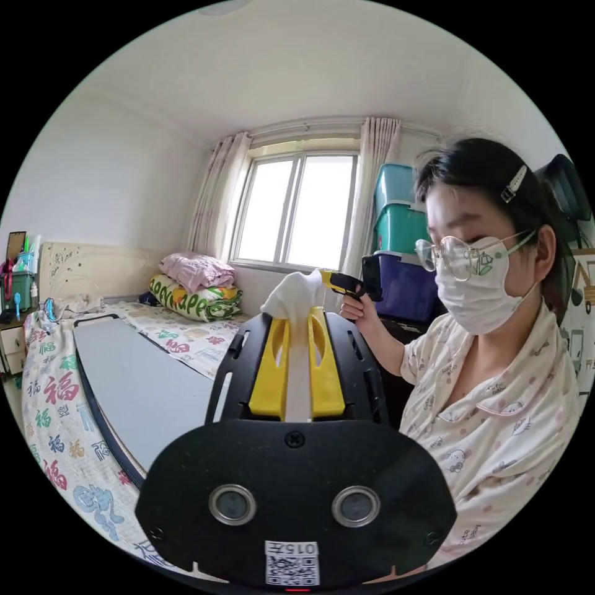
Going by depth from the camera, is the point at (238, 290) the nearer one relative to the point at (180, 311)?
no
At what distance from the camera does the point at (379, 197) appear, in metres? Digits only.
1.30
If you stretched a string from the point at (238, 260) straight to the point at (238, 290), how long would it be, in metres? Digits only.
0.64
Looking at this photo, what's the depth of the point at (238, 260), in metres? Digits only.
2.66
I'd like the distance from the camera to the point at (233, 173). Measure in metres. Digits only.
2.14
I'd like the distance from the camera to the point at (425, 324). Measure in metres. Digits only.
1.07
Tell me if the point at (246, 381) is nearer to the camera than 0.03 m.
no
